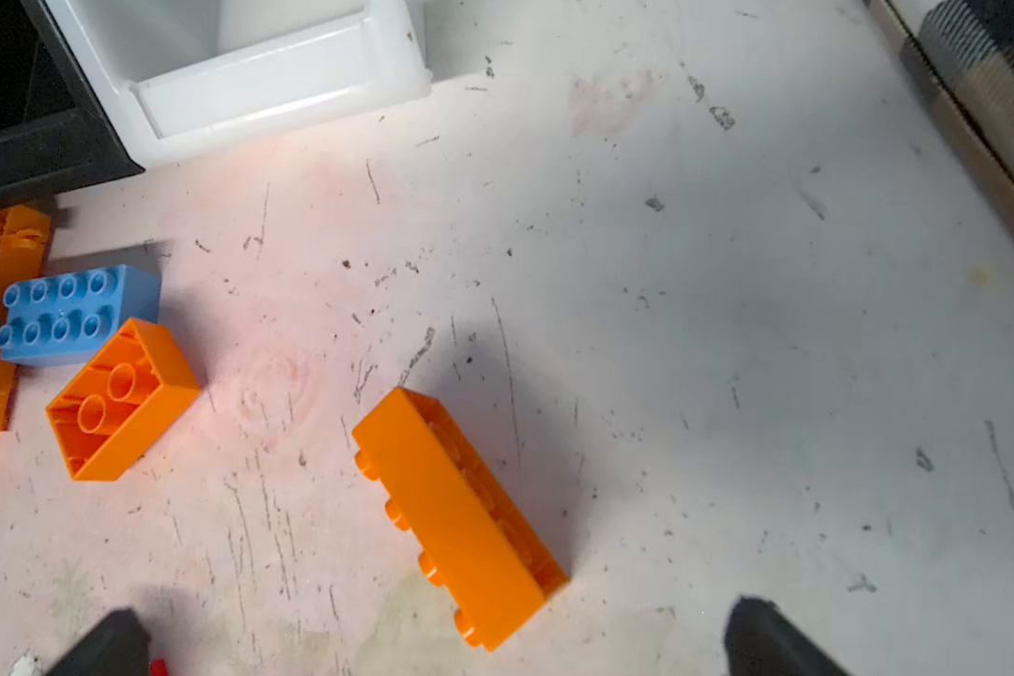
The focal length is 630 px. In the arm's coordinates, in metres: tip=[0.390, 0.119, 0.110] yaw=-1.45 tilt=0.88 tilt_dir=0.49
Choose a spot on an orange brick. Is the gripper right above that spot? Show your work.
Orange brick: pixel (455, 514)
Going straight down, the gripper lands at: (532, 588)
Gap right in the image: about -0.019 m
Gap up in the image: about 0.015 m
Image right, in the arm's axes = (cos(yaw), sin(yaw)) = (cos(-1.45), sin(-1.45)) = (0.121, -0.993)
Image up, in the arm's axes = (-sin(yaw), cos(yaw)) = (0.993, 0.121)
Move = gap right * image right + gap up * image up = -0.019 * (0.121, -0.993) + 0.015 * (0.993, 0.121) = (0.013, 0.021) m
Target = tip + move = (0.390, 0.119) + (0.013, 0.021) = (0.403, 0.140) m
Length of the move = sqrt(0.013^2 + 0.021^2) = 0.025 m
Lined up (within 0.02 m)? 0.025 >= 0.02, so no
